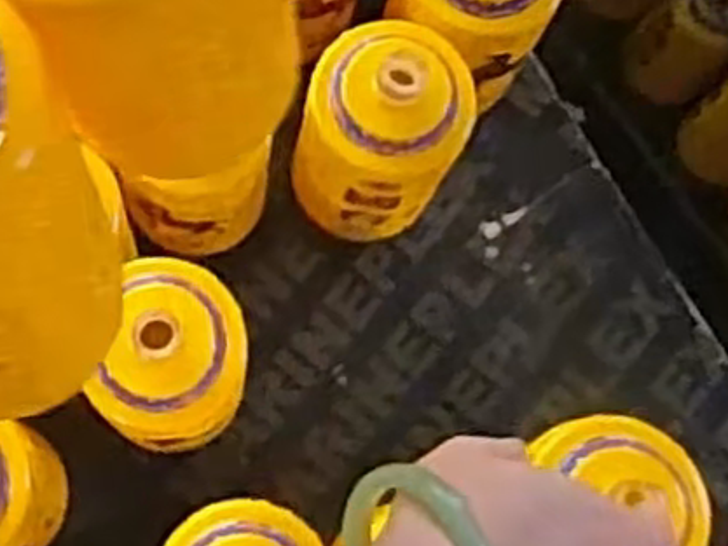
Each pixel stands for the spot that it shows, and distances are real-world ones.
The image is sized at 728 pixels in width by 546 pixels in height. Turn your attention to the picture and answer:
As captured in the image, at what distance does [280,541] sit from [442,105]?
0.230m

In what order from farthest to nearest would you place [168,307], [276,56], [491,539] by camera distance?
[168,307] → [491,539] → [276,56]

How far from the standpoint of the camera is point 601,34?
4.387ft

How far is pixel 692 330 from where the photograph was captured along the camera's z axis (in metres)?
0.800

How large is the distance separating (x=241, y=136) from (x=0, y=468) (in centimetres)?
25.7

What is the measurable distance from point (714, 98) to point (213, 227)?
2.110 feet

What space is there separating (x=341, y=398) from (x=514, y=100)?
0.232 m

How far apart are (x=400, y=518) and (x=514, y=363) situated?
33.8 cm

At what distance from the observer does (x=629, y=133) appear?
136.7cm

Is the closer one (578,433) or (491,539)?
(491,539)

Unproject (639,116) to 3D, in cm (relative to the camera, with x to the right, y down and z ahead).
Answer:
(29.1, -16.9, 135.5)

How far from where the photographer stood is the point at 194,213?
0.661 meters

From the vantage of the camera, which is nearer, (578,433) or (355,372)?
(578,433)

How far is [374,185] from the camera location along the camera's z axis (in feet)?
2.173

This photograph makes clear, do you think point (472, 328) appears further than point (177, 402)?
Yes

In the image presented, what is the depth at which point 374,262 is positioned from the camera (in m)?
0.786

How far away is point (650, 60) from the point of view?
48.67 inches

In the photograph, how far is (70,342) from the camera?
37.1cm

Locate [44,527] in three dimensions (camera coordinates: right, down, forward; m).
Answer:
(-0.173, 0.139, 0.658)

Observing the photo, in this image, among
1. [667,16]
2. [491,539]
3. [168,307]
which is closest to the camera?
[491,539]

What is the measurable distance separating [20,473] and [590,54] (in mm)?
935

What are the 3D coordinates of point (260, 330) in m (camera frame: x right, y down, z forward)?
(-0.065, 0.036, 0.776)

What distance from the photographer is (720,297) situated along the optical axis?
51.87 inches
